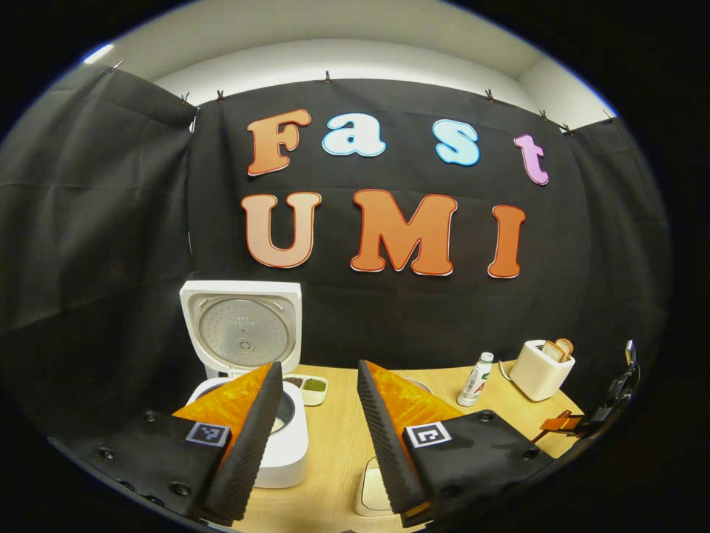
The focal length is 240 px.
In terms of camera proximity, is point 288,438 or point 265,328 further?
point 265,328

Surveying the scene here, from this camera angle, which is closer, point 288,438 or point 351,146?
point 288,438

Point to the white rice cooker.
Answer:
(282,451)

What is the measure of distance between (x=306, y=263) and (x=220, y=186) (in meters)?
0.57

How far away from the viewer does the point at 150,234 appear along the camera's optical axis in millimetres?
643

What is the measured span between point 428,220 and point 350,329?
0.53 metres

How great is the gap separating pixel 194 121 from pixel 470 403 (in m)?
1.79

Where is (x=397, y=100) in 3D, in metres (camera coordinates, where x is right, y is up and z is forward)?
(0.215, 0.784, 0.752)

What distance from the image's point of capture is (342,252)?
0.83m

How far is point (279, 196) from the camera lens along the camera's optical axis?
0.83 m

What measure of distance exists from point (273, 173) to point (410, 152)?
1.758 ft

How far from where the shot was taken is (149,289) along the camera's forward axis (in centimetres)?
63.5

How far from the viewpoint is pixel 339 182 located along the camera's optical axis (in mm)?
806

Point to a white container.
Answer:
(372, 490)

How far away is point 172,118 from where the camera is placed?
653 mm

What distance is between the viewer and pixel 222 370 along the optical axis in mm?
439

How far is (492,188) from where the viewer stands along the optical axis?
763mm

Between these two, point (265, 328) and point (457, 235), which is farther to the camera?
point (457, 235)

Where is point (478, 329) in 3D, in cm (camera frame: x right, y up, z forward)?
(50.6, -27.5, 82.9)
